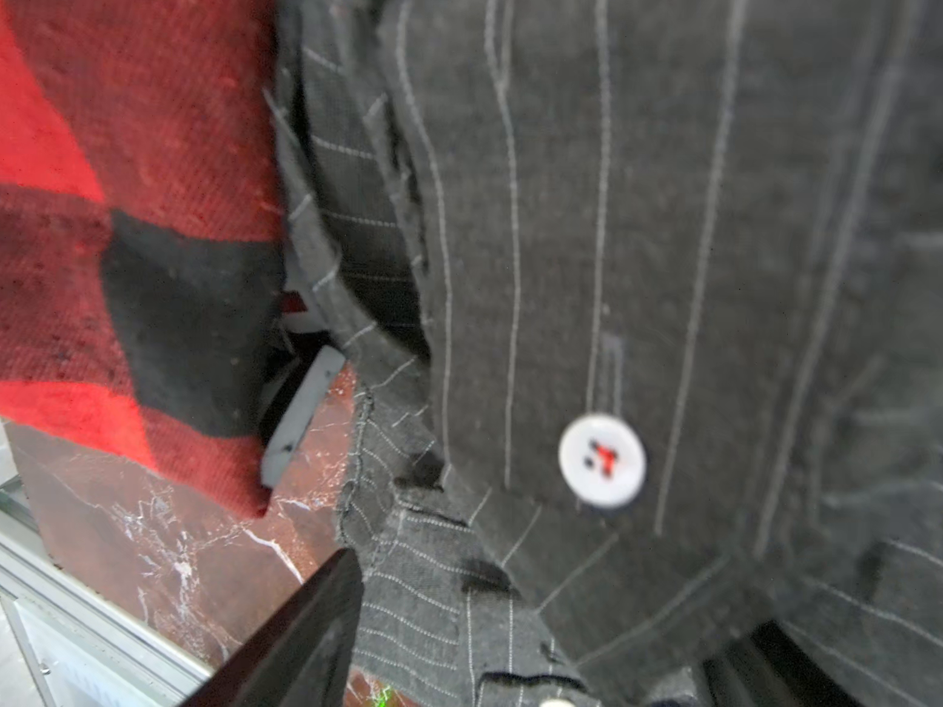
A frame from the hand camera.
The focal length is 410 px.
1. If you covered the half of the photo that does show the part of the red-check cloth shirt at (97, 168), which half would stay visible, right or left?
right
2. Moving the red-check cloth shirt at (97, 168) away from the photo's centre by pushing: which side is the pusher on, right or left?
right
